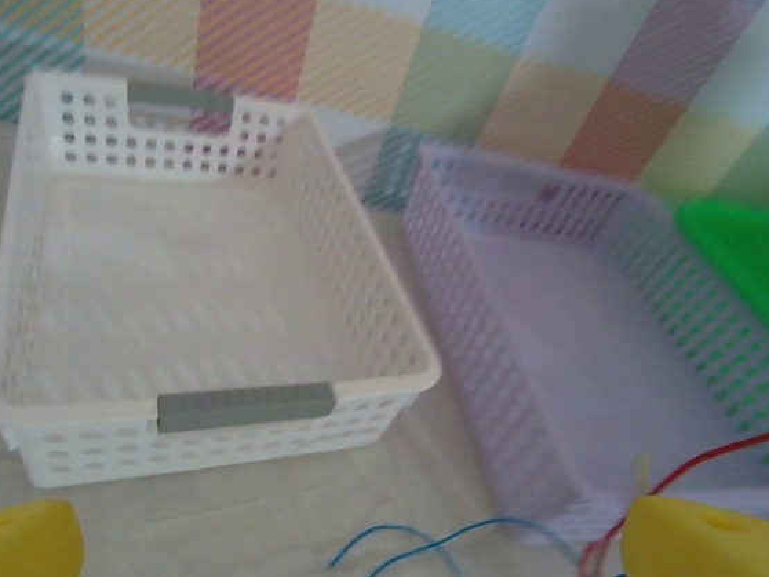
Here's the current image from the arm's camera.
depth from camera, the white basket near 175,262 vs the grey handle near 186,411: farther
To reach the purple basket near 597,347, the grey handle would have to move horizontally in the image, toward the right.
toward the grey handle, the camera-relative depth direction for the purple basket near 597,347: closer
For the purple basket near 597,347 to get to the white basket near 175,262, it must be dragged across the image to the left.
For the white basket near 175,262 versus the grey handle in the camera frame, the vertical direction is up.
